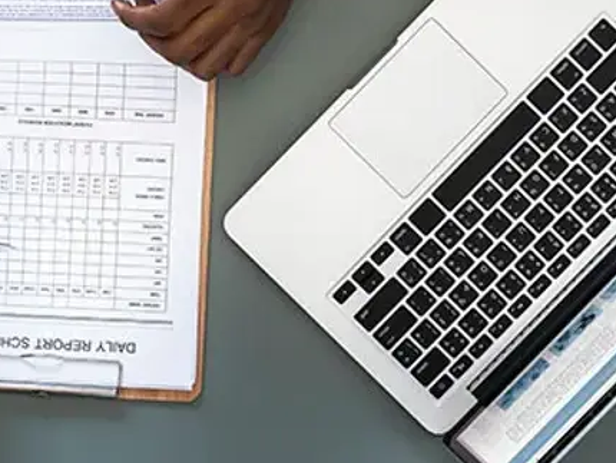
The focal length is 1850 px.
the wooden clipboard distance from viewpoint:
4.3 feet
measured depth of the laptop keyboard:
4.2 feet
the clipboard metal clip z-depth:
4.3 feet
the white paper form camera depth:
4.3 feet
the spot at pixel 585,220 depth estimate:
4.2 feet
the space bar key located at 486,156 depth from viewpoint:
4.2 feet
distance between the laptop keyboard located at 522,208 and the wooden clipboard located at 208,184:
0.7 feet
